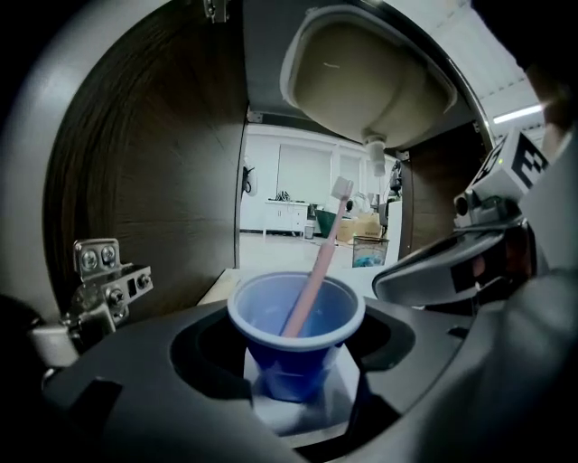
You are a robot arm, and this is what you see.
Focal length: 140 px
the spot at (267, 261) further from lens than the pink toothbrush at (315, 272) Yes
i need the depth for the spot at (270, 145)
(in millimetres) 3479
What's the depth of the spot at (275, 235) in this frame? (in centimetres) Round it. 332
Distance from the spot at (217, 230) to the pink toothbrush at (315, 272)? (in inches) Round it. 8
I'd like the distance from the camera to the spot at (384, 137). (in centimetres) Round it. 28
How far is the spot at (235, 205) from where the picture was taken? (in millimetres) 368
